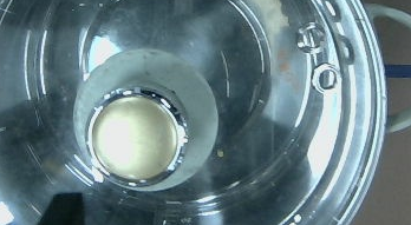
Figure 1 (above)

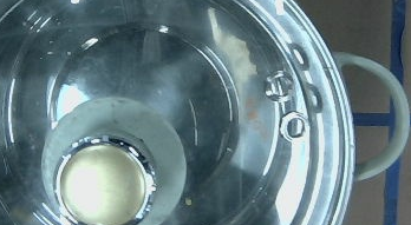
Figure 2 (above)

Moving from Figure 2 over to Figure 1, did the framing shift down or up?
Down.
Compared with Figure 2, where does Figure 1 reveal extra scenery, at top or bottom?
Bottom.
